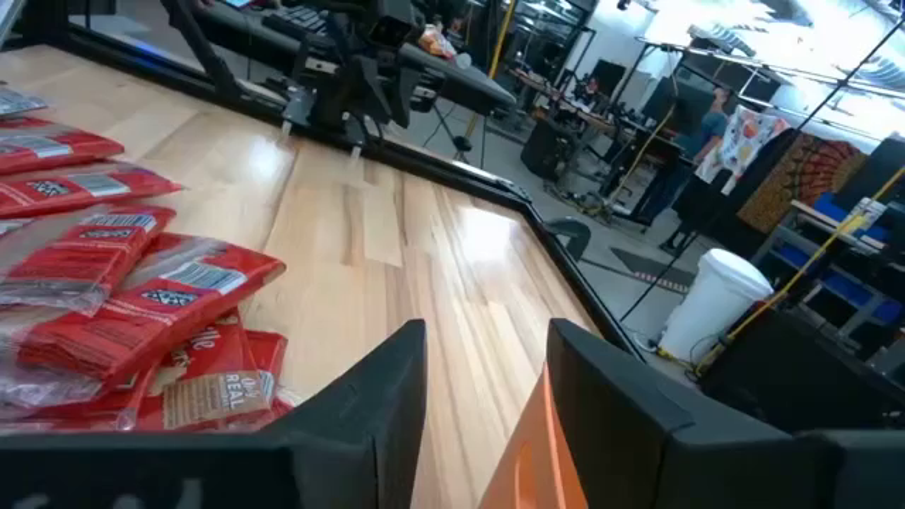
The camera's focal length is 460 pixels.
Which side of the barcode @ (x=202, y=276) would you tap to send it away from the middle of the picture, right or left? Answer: Right
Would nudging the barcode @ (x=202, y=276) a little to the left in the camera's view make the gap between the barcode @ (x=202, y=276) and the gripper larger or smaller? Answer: Larger
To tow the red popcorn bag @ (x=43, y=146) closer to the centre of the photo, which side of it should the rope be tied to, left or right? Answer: Right
